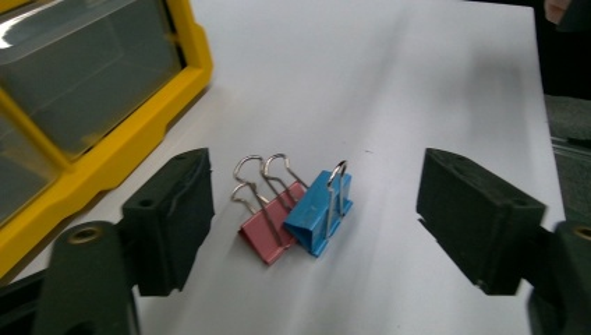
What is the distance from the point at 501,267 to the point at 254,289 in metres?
0.118

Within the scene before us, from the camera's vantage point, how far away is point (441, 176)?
0.089 metres

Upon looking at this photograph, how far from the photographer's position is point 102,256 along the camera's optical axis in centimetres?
6.2

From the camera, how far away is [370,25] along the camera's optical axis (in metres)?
0.336

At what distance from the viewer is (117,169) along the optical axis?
196 millimetres

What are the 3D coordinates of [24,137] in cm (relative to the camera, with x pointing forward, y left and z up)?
(15.4, 13.9, 1.6)

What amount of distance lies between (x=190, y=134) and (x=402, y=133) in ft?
0.529

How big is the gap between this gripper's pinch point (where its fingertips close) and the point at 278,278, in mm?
78

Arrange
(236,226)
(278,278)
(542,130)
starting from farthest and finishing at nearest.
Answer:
(542,130) → (236,226) → (278,278)

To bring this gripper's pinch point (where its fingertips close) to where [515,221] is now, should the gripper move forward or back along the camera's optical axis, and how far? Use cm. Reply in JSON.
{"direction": "back", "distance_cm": 4.4}

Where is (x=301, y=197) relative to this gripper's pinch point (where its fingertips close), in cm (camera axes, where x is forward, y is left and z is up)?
(6.1, 0.6, -1.5)

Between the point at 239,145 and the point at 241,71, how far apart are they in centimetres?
9.6

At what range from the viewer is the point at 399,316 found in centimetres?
14.8

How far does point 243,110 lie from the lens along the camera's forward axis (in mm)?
249

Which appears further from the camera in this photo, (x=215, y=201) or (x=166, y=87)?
(x=166, y=87)

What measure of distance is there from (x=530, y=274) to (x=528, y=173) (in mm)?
168

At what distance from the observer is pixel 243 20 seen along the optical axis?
35.2cm

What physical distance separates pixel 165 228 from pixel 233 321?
0.098m

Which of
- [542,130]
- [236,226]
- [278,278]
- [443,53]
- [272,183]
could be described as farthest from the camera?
[443,53]

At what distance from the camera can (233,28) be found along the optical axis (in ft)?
1.112

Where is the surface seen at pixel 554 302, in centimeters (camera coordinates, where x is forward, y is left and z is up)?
(6.1, -5.3, -2.7)

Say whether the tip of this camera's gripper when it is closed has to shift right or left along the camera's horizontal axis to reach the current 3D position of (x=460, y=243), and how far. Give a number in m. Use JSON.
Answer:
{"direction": "right", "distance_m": 0.035}

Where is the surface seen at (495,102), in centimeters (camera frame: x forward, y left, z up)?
(24.8, -16.5, 5.4)

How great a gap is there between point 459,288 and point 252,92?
0.678 ft

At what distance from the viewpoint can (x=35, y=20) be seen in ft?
0.451

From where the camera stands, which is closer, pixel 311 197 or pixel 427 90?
pixel 311 197

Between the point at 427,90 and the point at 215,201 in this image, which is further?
the point at 427,90
